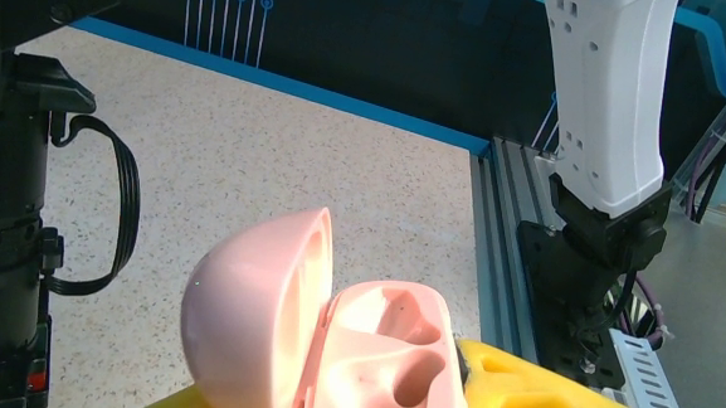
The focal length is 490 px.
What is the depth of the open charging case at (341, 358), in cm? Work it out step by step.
Real span ≈ 3.4 cm
Opposite edges: (197, 386), (452, 337)
Apparent span = √((452 - 197)² + (386 - 337)²) = 260 px
Distance from the camera = focal length · real span / apparent span = 490 · 3.4 / 260 = 6.4 cm
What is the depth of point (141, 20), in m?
0.710
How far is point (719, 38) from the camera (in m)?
0.630
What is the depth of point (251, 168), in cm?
50.7
